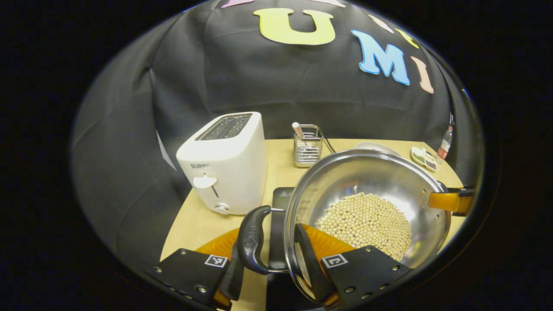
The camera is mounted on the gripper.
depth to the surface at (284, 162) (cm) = 44.6
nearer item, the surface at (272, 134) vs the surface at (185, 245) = surface at (185, 245)
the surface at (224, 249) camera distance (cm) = 8.1
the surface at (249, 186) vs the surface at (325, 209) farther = surface at (249, 186)
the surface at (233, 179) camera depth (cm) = 20.4
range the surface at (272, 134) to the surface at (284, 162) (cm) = 19.7
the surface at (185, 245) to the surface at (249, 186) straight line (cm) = 22.3
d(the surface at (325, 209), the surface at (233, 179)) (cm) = 15.9
